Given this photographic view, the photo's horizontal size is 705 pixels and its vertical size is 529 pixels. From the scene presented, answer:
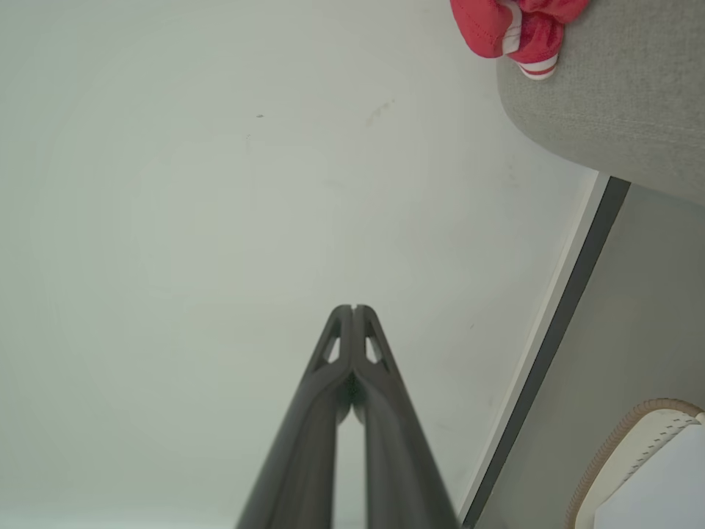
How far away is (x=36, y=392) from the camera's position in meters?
0.698

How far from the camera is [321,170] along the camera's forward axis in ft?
1.816

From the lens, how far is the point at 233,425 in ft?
2.485

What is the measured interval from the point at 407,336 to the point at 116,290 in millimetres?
529

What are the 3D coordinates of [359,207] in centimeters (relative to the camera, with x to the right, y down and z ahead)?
(1.0, -9.0, 57.8)

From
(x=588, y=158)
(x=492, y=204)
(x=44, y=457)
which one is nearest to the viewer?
(x=588, y=158)

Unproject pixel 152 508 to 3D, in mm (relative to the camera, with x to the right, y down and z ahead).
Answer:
(-520, 628, 861)

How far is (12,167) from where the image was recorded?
533 millimetres

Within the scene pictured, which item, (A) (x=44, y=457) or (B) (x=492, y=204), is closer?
(B) (x=492, y=204)

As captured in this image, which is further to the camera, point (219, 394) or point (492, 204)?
point (219, 394)

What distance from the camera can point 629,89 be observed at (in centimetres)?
20.4

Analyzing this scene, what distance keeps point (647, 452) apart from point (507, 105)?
42.4cm

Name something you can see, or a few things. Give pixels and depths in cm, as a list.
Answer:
- clothing (512, 30): 25.5 cm
- seat (683, 111): 17.4 cm
- basket (698, 469): 34.6 cm

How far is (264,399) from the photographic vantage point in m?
0.729

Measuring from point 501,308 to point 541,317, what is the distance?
0.283 ft

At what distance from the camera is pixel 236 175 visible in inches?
21.80

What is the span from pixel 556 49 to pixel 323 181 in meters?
0.362

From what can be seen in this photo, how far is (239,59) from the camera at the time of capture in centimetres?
49.4
